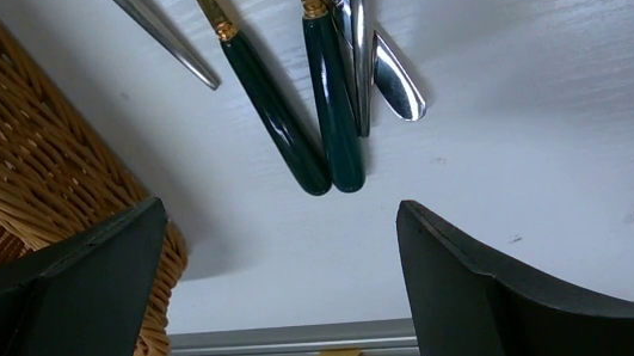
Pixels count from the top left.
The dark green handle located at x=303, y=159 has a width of 0.5 inches.
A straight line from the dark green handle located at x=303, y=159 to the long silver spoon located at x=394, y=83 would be 2.1 inches long.
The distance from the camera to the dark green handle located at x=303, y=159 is 8.0 inches.
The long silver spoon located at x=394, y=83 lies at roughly 6.9 inches from the camera.
